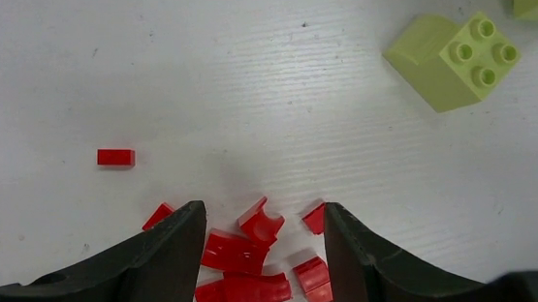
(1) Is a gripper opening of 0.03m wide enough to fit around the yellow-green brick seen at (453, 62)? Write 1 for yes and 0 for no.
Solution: 0
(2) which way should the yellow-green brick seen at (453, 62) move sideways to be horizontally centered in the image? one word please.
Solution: left
